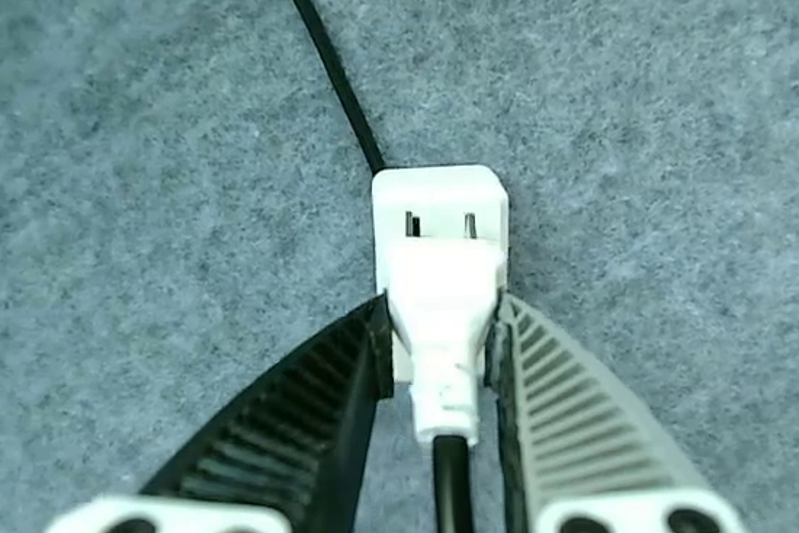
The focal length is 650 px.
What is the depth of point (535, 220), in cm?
16.4
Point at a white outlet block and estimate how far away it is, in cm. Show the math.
Location: (437, 195)
Endpoints: (375, 230), (507, 225)
Size in pixels = √((507 − 375)² + (230 − 225)²) = 132 px
Physical size ≈ 3.0 cm
Depth = focal length × physical size ÷ size in pixels = 650 × 3.0 ÷ 132 = 14.8 cm
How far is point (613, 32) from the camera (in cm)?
15.2
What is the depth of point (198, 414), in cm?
18.5
